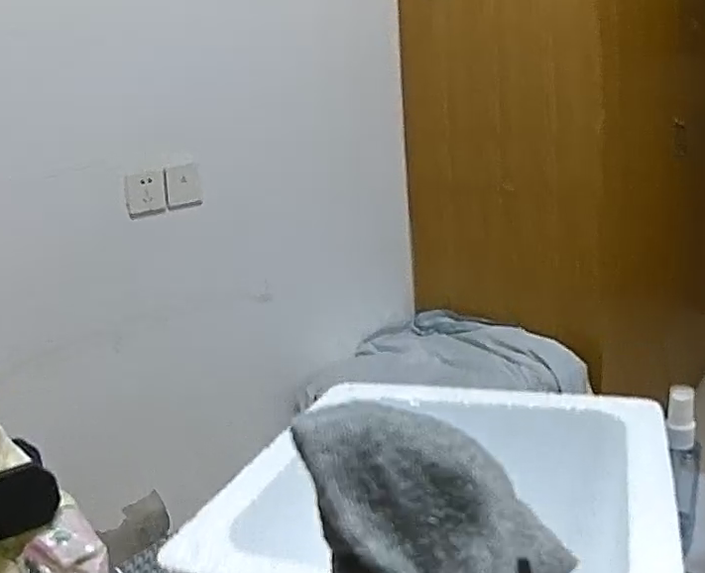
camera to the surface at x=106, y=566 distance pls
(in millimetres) roughly 154mm
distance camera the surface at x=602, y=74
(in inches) roughly 50.8in
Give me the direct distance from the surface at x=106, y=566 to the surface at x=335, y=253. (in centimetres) roughly 142.6cm
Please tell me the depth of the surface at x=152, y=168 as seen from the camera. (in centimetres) roughly 118.6cm
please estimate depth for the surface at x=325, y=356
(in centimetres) roughly 157.3cm
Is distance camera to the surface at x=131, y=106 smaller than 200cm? yes
